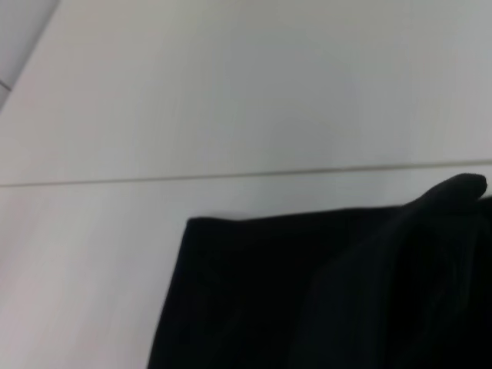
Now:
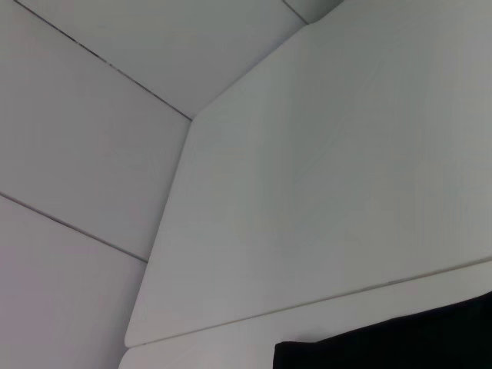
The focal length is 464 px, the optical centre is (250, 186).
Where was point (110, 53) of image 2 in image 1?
out of view
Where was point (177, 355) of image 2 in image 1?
[41, 209]
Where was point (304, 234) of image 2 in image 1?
[241, 97]
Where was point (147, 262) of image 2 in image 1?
[10, 90]
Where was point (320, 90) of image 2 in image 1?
out of view
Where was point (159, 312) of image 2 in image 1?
[21, 155]
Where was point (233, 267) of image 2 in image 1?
[135, 119]
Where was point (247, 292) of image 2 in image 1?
[151, 152]
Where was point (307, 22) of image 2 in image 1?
out of view
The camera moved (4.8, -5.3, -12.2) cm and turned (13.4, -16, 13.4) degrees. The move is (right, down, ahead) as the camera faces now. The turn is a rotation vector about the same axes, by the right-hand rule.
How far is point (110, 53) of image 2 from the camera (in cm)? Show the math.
Same point in image 1: out of view, so can't triangulate
Estimated depth ≈ 100.8 cm
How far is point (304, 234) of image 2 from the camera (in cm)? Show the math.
Same point in image 1: (241, 97)
Lens distortion: small
Without the rotation = (241, 97) rotated by (-13.4, 16, -13.4) degrees = (364, 194)
Disparity in x = 364 − 304 = 60 px
Pixels from centre = 364 − 250 = 114 px
Depth = (focal length × move right − pixels from centre × move ahead) / disparity = (464 × 4.8 − 114 × (-12.2)) / 60 = (2227.2 − (-1390.8)) / 60 = 3618 / 60 = 60.3 cm
